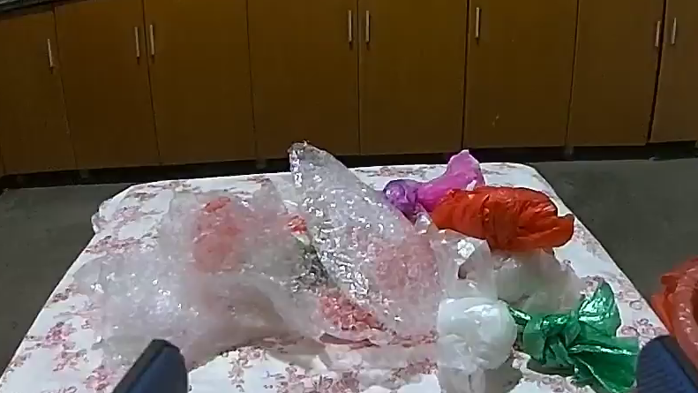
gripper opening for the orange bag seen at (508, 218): 49 millimeters
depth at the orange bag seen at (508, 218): 411 millimeters
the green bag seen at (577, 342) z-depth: 361 millimeters
